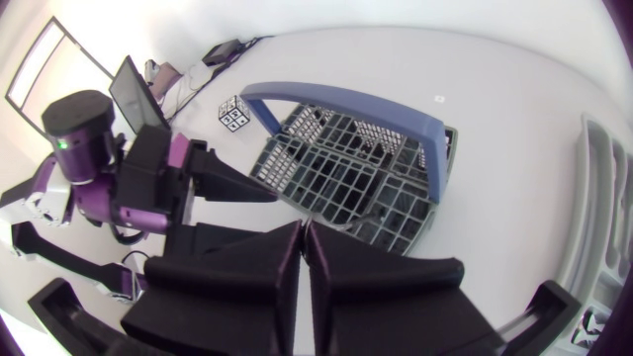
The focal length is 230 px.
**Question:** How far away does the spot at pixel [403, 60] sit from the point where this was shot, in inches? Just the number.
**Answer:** 17.3

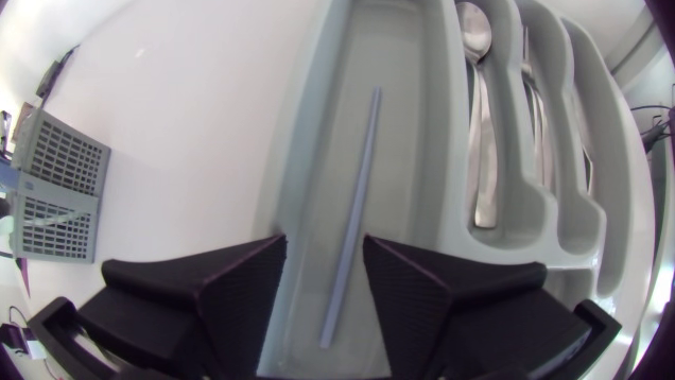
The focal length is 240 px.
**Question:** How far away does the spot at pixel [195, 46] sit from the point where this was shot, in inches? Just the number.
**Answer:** 7.9

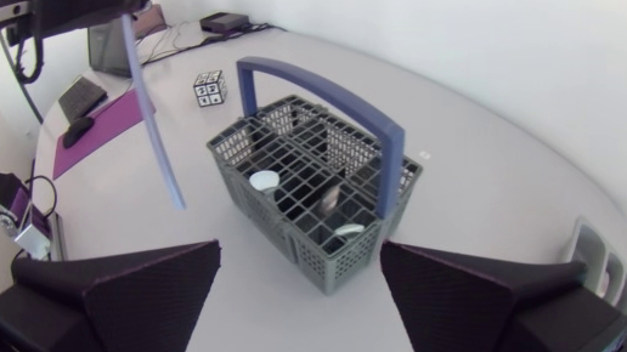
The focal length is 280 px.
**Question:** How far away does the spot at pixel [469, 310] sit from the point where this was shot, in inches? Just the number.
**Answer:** 2.0

